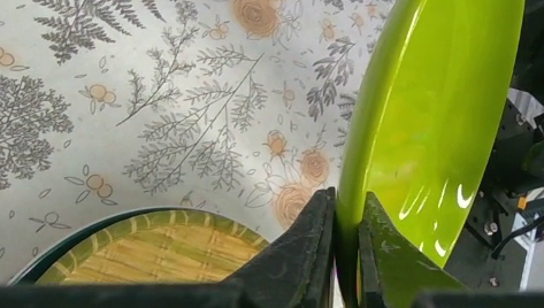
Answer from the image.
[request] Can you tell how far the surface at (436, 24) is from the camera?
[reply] 16.7 cm
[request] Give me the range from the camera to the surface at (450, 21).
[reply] 17.1 cm
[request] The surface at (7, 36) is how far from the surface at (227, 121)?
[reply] 14.6 cm
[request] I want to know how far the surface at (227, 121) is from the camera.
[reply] 38.4 cm
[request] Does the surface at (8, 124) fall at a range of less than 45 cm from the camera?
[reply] Yep
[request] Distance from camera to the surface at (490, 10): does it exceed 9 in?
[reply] Nope
